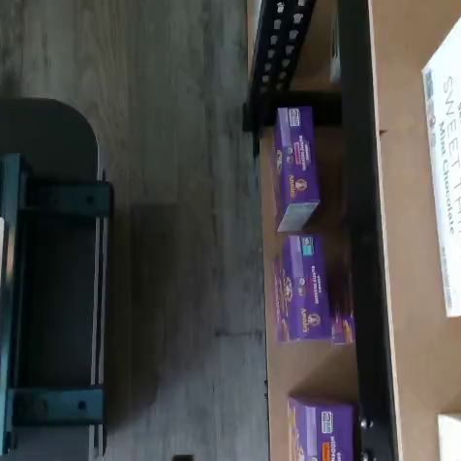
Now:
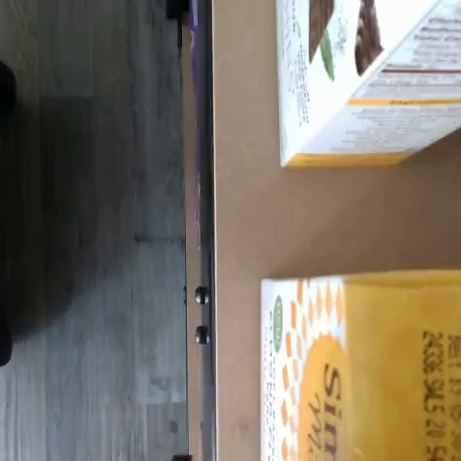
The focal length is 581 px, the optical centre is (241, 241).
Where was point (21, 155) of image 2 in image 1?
[113, 257]
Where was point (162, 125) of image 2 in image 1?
[239, 226]
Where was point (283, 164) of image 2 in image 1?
[450, 315]
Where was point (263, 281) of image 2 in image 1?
[440, 416]
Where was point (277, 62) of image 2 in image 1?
[437, 230]
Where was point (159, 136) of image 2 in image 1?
[237, 236]
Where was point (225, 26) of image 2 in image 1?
[392, 203]
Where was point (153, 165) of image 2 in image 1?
[232, 263]
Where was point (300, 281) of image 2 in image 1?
out of view
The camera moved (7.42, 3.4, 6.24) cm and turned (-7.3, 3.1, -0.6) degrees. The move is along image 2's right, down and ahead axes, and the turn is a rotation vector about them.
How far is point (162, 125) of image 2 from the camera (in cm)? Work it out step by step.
Match in image 1: (239, 226)
Lens distortion: small
Without the rotation = (239, 226) rotated by (7.3, -3.1, 0.6) degrees = (208, 151)
Disparity in x = 208 - 162 = 46 px
Pixels from centre = 208 - 241 = -33 px
Depth = (focal length * move right - pixels from centre * move ahead) / disparity = (581 * 7.42 - (-33) * 6.24) / 46 = (4311.02 - (-205.92)) / 46 = 4516.94 / 46 = 98.2 cm
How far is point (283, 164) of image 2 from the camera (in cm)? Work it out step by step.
Match in image 1: (450, 315)
Lens distortion: small
Without the rotation = (450, 315) rotated by (7.3, -3.1, 0.6) degrees = (413, 242)
Disparity in x = 413 - 283 = 130 px
Pixels from centre = 413 - 241 = 172 px
Depth = (focal length * move right - pixels from centre * move ahead) / disparity = (581 * 7.42 - 172 * 6.24) / 130 = (4311.02 - 1073.28) / 130 = 3237.74 / 130 = 24.9 cm
